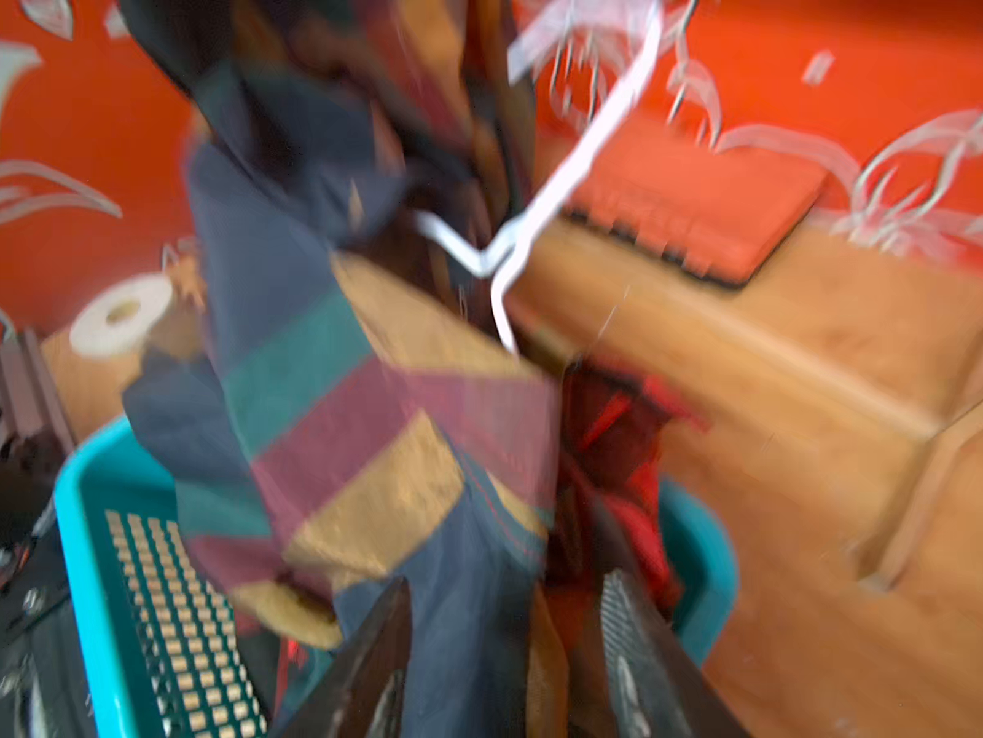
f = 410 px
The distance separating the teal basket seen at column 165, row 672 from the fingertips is 24.2 cm.
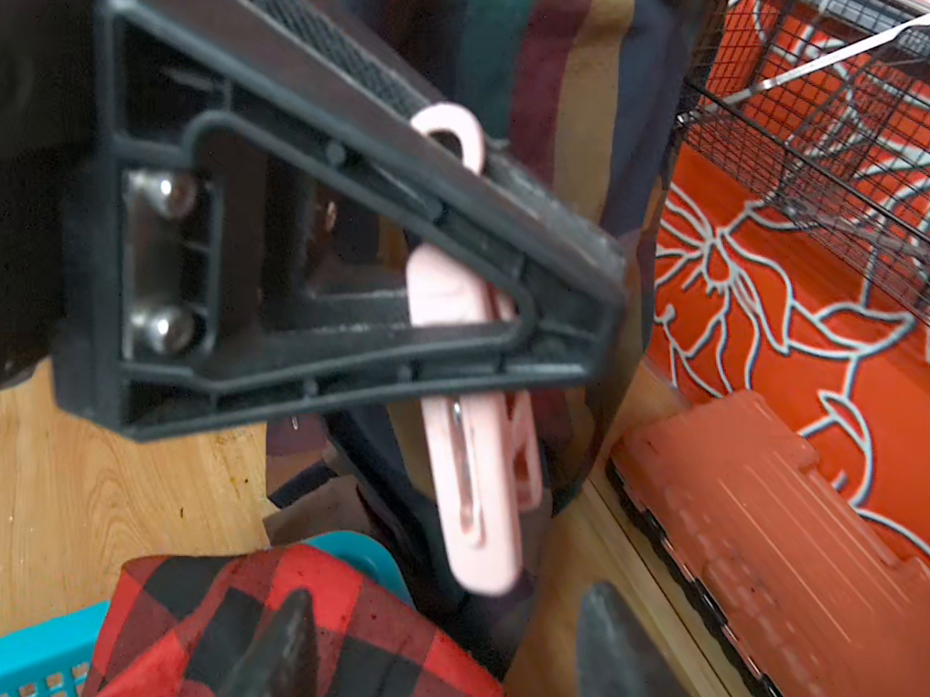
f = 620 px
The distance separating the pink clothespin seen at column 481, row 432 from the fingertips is 2.7 cm.
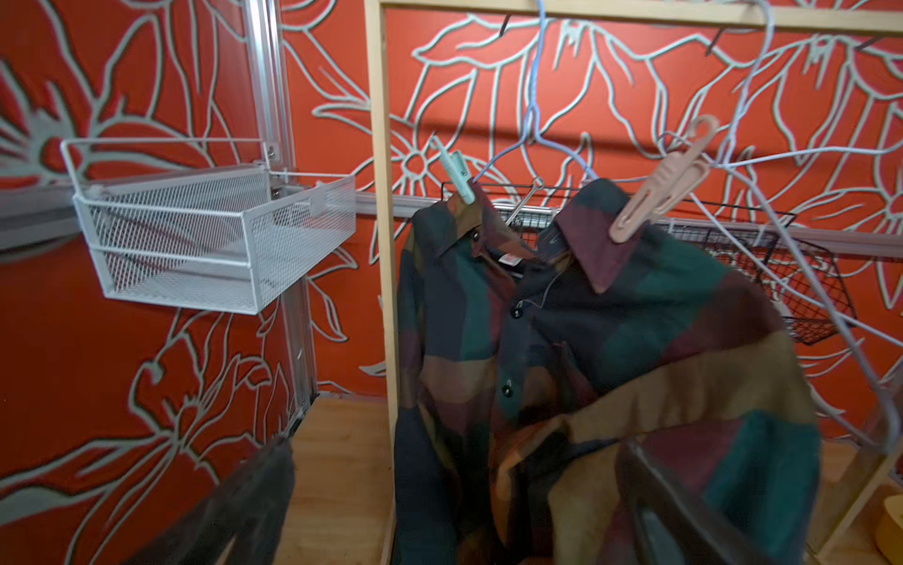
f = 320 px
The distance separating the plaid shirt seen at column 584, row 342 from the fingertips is 18.4 cm.
